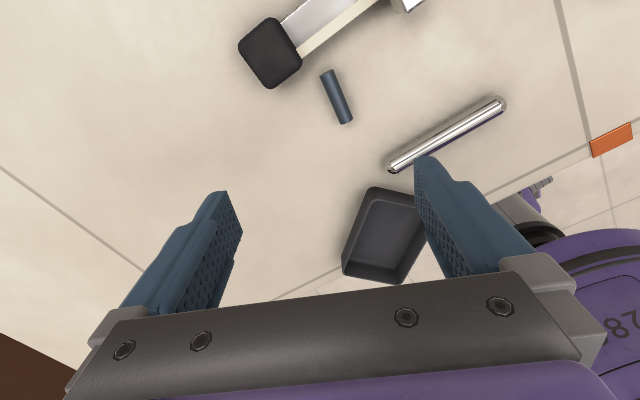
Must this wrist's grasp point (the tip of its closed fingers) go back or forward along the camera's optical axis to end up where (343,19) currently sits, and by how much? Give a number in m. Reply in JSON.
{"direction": "forward", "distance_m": 0.105}

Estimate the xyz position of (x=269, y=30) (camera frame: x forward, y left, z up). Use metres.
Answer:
(0.255, 0.044, 0.148)

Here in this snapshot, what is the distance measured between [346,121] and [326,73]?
0.052 metres

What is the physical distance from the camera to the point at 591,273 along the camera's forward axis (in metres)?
0.377

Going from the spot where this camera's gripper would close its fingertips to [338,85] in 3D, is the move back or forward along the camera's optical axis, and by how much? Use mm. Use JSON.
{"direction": "forward", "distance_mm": 144}

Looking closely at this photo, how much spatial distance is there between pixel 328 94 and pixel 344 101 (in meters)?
0.018

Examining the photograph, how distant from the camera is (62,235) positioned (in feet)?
1.363

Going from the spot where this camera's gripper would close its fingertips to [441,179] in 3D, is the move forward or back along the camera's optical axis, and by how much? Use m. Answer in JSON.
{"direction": "back", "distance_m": 0.035}

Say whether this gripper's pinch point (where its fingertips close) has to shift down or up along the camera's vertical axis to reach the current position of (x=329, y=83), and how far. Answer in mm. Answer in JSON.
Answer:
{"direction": "up", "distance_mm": 116}

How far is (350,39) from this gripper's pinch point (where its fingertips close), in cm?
20.7

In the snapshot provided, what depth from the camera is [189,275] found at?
4.01 inches

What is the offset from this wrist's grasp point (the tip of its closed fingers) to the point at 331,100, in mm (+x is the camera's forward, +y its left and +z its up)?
(151, -11, 102)

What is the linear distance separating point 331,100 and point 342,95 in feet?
0.040

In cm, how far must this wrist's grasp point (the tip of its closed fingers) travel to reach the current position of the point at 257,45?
18.3

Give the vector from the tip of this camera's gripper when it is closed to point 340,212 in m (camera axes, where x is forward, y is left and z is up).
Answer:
(0.239, -0.027, -0.018)

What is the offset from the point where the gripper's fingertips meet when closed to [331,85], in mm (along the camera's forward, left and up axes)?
(141, -11, 114)

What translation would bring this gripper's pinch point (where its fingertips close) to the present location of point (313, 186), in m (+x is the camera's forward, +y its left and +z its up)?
(0.218, 0.009, 0.016)

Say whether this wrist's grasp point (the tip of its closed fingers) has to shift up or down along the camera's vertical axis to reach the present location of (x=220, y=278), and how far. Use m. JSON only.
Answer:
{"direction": "down", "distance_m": 0.035}

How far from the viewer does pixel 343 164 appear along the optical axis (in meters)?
0.356

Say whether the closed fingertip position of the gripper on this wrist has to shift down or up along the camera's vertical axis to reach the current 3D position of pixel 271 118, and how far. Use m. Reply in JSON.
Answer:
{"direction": "up", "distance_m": 0.090}
